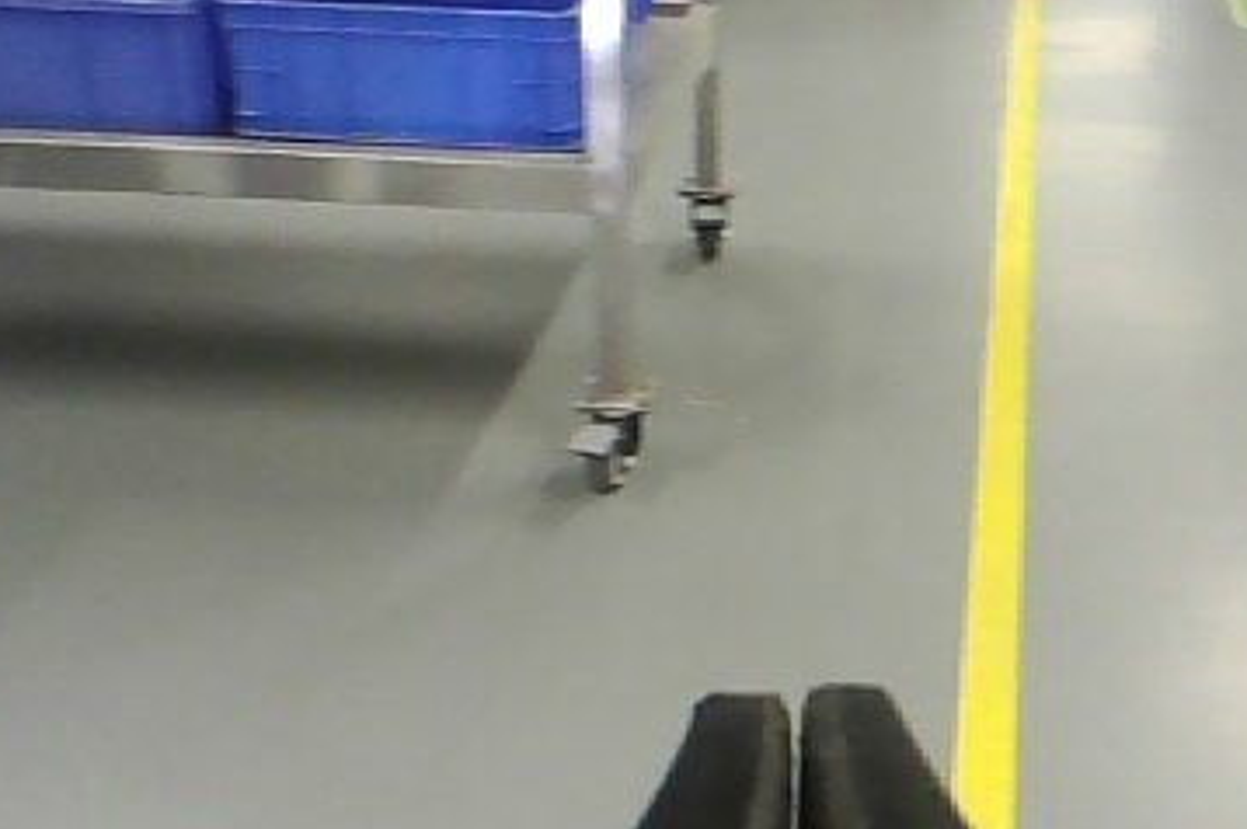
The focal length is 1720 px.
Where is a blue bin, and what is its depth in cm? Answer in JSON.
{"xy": [430, 43], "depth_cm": 196.1}
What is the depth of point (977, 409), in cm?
227.1
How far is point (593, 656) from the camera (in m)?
1.751
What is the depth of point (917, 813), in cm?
9.9
